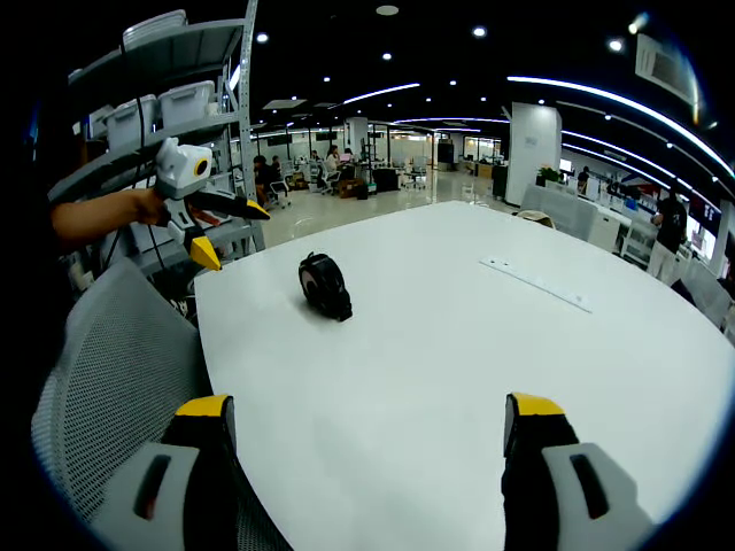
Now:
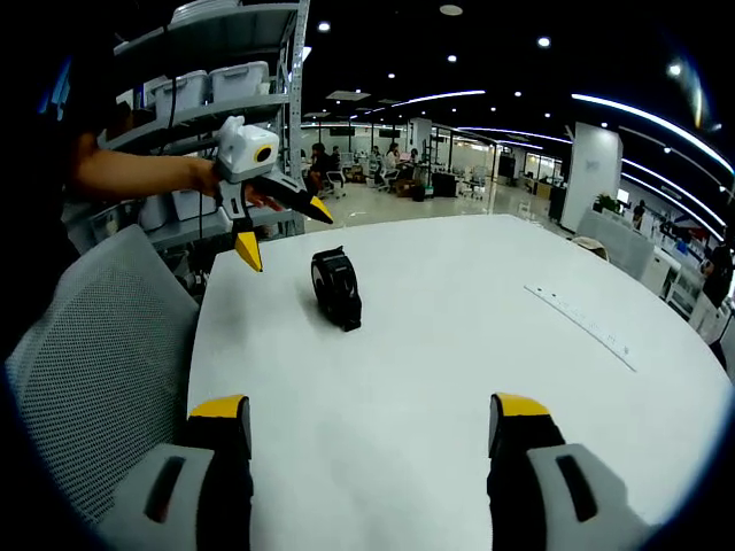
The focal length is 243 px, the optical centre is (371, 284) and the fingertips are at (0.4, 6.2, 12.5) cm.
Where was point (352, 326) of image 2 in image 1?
[346, 316]
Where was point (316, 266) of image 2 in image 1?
[306, 271]
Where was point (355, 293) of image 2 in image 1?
[343, 288]
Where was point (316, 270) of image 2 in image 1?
[306, 274]
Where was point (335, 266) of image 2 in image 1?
[325, 267]
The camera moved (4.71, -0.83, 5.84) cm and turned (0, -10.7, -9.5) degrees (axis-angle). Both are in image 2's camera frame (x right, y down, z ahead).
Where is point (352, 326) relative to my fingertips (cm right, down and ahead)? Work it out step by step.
Match in image 1: (346, 316)
Lens distortion: small
With the camera's turn undone = (346, 316) rotated by (0, 10.7, 9.5) degrees = (386, 315)
Shift in x = 386 - 352 = 34 px
Pixels from centre = 386 - 371 = 15 px
Depth = (focal length * move right - pixels from centre * move ahead) / shift = (243 * 4.71 - 15 * 5.84) / 34 = (1144.53 - 87.6) / 34 = 1056.93 / 34 = 31.1 cm
Right of the camera = (x - centre x) * depth / focal length = (352 - 371) * 31.1 / 243 = -2.4 cm
Down from the camera = (y - centre y) * depth / focal length = (326 - 284) * 31.1 / 243 = 5.4 cm
From the fingertips = (right, down, depth) - fingertips = (-2.4, 5.4, 31.1) - (0.4, 6.2, 12.5) = (-2.8, -0.8, 18.6) cm
If I closed now, would that point be between the fingertips? no
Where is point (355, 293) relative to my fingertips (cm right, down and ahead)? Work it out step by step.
Match in image 1: (343, 288)
Lens distortion: small
With the camera's turn undone = (343, 288) rotated by (0, 10.7, 9.5) degrees = (388, 287)
Shift in x = 388 - 355 = 33 px
Pixels from centre = 388 - 371 = 17 px
Depth = (focal length * move right - pixels from centre * move ahead) / shift = (243 * 4.71 - 17 * 5.84) / 33 = (1144.53 - 99.28) / 33 = 1045.25 / 33 = 31.7 cm
Right of the camera = (x - centre x) * depth / focal length = (355 - 371) * 31.7 / 243 = -2.1 cm
Down from the camera = (y - centre y) * depth / focal length = (293 - 284) * 31.7 / 243 = 1.2 cm
From the fingertips = (right, down, depth) - fingertips = (-2.1, 1.2, 31.7) - (0.4, 6.2, 12.5) = (-2.5, -5.0, 19.2) cm
If I closed now, would that point be between the fingertips? no
